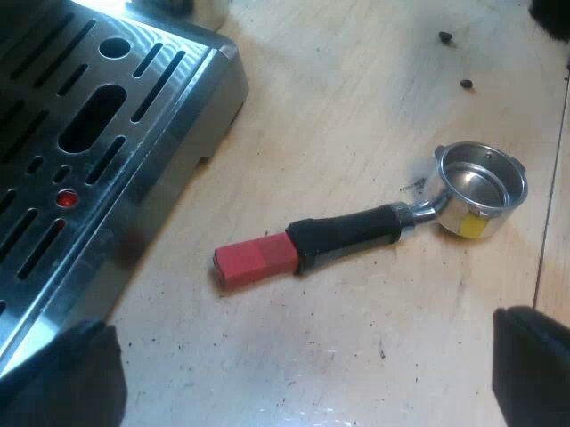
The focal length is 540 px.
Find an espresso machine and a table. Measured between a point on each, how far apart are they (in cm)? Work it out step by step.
Espresso machine: at (98, 151), depth ≈ 30.4 cm
Table: at (356, 107), depth ≈ 42.4 cm
Difference in the image plane ≈ 16.7 cm
Depth difference = 42.4 - 30.4 = 12.0 cm
Total distance = √(difference in the image plane² + depth difference²) = √(16.7² + 12.0²) = 20.6 cm
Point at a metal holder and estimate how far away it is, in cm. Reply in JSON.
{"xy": [356, 236], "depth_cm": 33.2}
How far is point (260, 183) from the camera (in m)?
0.375
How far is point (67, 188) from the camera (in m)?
0.289
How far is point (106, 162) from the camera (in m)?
0.302
